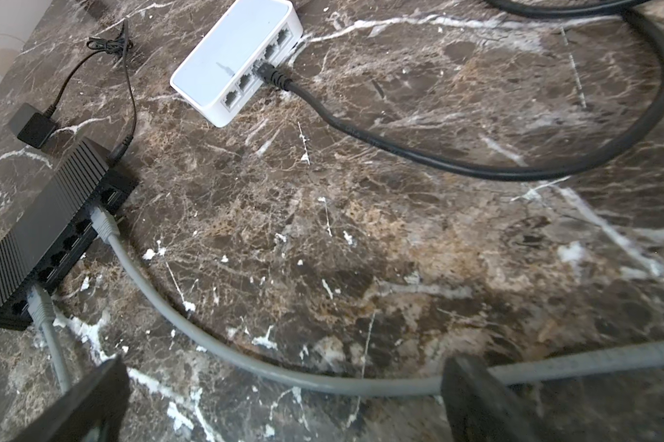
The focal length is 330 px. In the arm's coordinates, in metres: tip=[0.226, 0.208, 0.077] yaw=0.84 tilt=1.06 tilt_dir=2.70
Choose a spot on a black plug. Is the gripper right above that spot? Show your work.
Black plug: at (269, 72)
Going straight down, the gripper lands at: (349, 378)
Offset right in the picture ≈ -0.037 m
Offset up in the picture ≈ 0.185 m
Picture right, in the arm's axes = (cos(yaw), sin(yaw)) = (cos(0.84), sin(0.84)) = (0.667, 0.745)
Picture up, in the arm's axes = (-sin(yaw), cos(yaw)) = (-0.745, 0.667)
Move = offset right × picture right + offset up × picture up = -0.037 × (0.667, 0.745) + 0.185 × (-0.745, 0.667) = (-0.163, 0.096) m
Target = tip + move = (0.226, 0.208) + (-0.163, 0.096) = (0.063, 0.304) m
Distance to move = √((-0.163)² + 0.096²) = 0.189 m
Lined up (within 0.02 m)? 0.189 ≥ 0.02, so no
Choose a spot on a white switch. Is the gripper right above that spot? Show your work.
White switch: at (235, 51)
Going straight down, the gripper lands at: (349, 378)
Offset right in the picture ≈ -0.061 m
Offset up in the picture ≈ 0.207 m
Picture right, in the arm's axes = (cos(yaw), sin(yaw)) = (cos(0.84), sin(0.84)) = (0.667, 0.745)
Picture up, in the arm's axes = (-sin(yaw), cos(yaw)) = (-0.745, 0.667)
Move = offset right × picture right + offset up × picture up = -0.061 × (0.667, 0.745) + 0.207 × (-0.745, 0.667) = (-0.195, 0.093) m
Target = tip + move = (0.226, 0.208) + (-0.195, 0.093) = (0.031, 0.301) m
Distance to move = √((-0.195)² + 0.093²) = 0.216 m
Lined up (within 0.02 m)? 0.216 ≥ 0.02, so no
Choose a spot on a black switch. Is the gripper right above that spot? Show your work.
Black switch: at (48, 223)
Going straight down, the gripper lands at: (349, 378)
Offset right in the picture ≈ -0.230 m
Offset up in the picture ≈ 0.105 m
Picture right, in the arm's axes = (cos(yaw), sin(yaw)) = (cos(0.84), sin(0.84)) = (0.667, 0.745)
Picture up, in the arm's axes = (-sin(yaw), cos(yaw)) = (-0.745, 0.667)
Move = offset right × picture right + offset up × picture up = -0.230 × (0.667, 0.745) + 0.105 × (-0.745, 0.667) = (-0.232, -0.101) m
Target = tip + move = (0.226, 0.208) + (-0.232, -0.101) = (-0.006, 0.107) m
Distance to move = √((-0.232)² + (-0.101)²) = 0.253 m
Lined up (within 0.02 m)? 0.253 ≥ 0.02, so no
